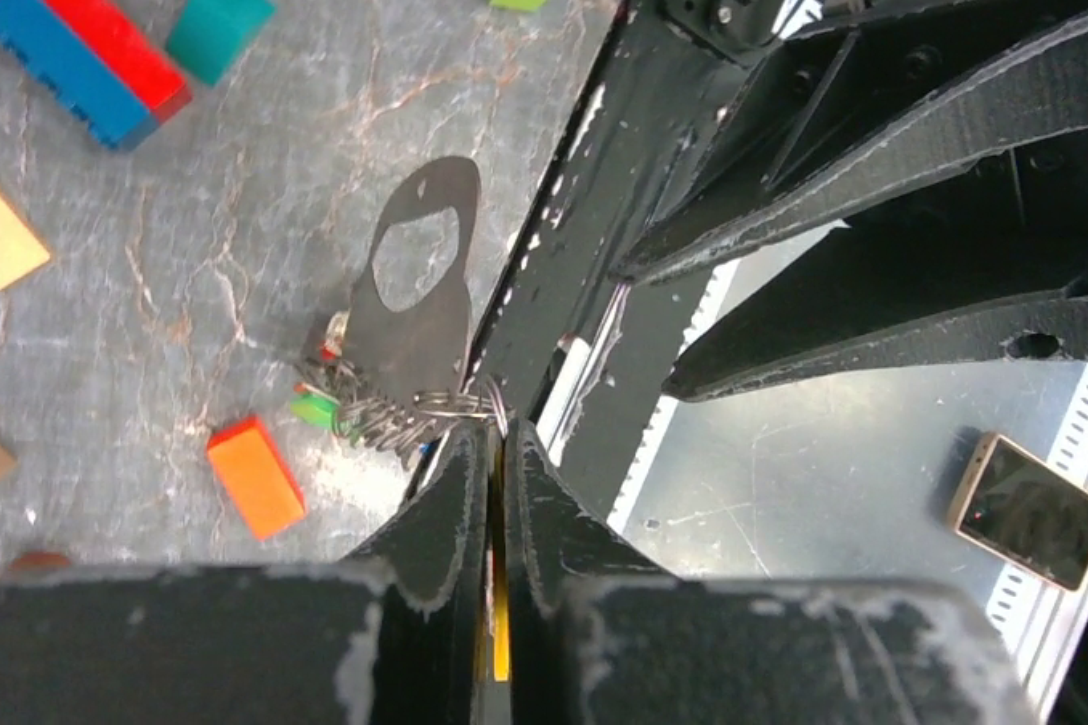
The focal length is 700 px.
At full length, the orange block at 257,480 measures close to 5.3 centimeters.
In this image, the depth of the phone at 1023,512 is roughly 51.7 centimeters.
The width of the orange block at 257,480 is 2.7 centimeters.
